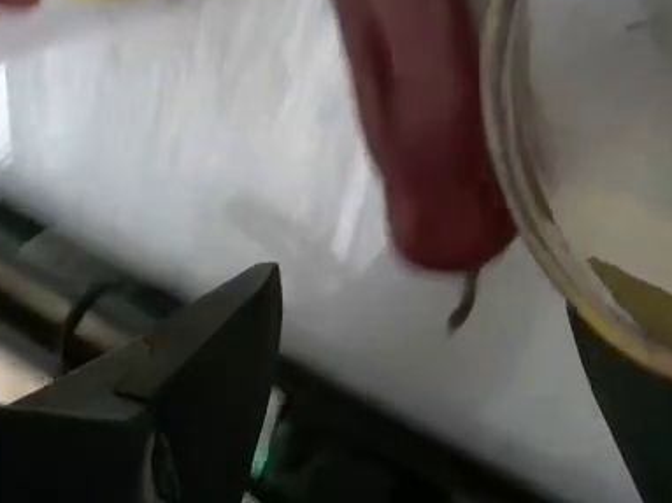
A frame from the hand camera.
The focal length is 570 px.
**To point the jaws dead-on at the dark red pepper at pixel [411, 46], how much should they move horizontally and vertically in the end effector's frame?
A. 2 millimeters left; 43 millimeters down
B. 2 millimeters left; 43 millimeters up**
B

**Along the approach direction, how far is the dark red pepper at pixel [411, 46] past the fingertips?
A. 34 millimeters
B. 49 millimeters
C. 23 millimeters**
A

